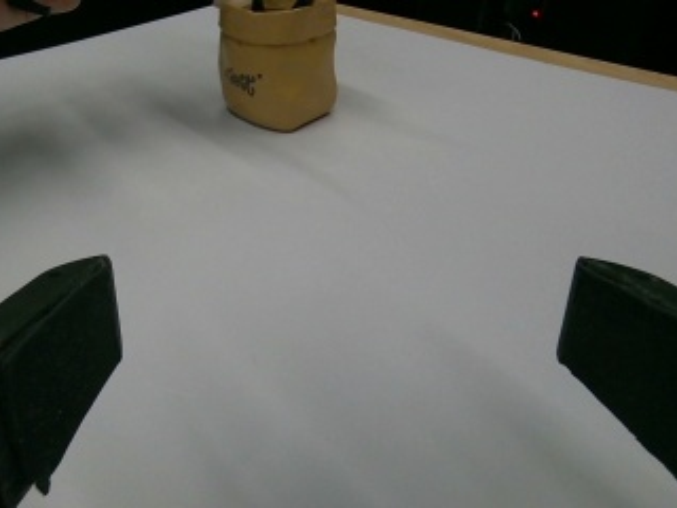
What distance is the cup located at [280, 70] from the camera at (centimetres)? Round it. 28
What distance is the spot at [115, 75] from the camera at (centimetres)? Round it. 39
What distance is the spot at [115, 39] from the camera at (centimetres)? Round it. 47
